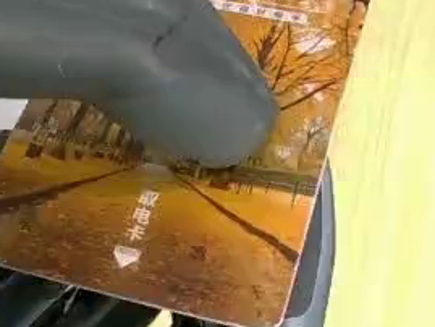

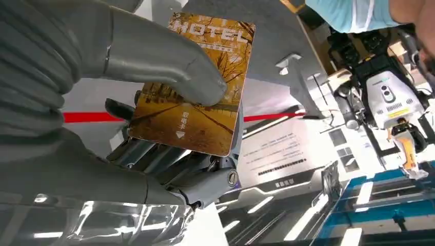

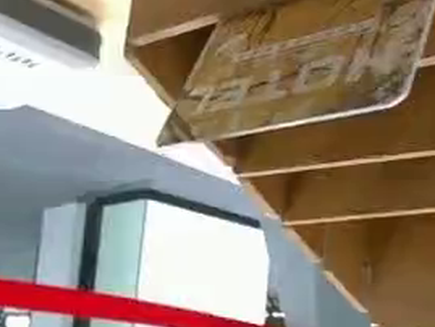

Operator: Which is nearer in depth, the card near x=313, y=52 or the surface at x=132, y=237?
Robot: the card near x=313, y=52
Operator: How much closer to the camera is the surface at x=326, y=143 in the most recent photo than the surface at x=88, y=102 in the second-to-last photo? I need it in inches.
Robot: 91.1 inches
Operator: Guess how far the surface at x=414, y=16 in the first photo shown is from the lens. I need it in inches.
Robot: 14.7 inches
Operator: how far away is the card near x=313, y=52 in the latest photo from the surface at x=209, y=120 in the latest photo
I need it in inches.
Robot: 0.9 inches
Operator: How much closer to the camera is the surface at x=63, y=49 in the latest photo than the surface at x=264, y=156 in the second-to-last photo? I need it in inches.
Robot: 301.9 inches
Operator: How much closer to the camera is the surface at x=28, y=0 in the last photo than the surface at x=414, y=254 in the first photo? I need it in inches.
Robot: 2.1 inches
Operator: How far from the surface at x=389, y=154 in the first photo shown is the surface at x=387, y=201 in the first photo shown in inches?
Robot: 1.0 inches
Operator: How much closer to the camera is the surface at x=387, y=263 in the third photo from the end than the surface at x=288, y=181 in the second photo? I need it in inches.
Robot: 282.7 inches
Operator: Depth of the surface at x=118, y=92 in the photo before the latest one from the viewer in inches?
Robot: 98.5 inches
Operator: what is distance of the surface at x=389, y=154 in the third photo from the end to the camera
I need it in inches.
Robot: 14.2 inches
